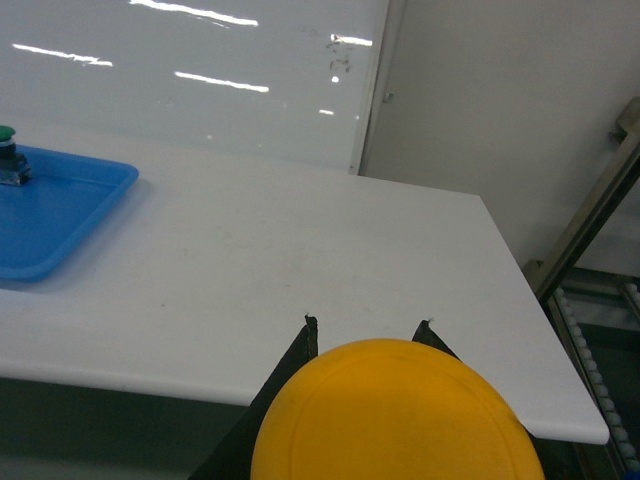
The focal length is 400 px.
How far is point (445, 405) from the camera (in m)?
0.068
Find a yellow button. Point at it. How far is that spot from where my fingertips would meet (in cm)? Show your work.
Where the fingertips would meet: at (362, 343), depth ≈ 10.1 cm
Yellow button: at (395, 414), depth ≈ 6.6 cm
Forward = object depth - fingertip depth = 6.6 - 10.1 = -3.5 cm
Right of the fingertips ≈ 0.2 cm
Down from the fingertips ≈ 0.4 cm
Straight-line distance = √(forward² + right² + down²) = √((-3.5)² + 0.2² + 0.4²) = 3.5 cm
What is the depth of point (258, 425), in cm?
6.7
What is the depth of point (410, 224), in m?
0.672
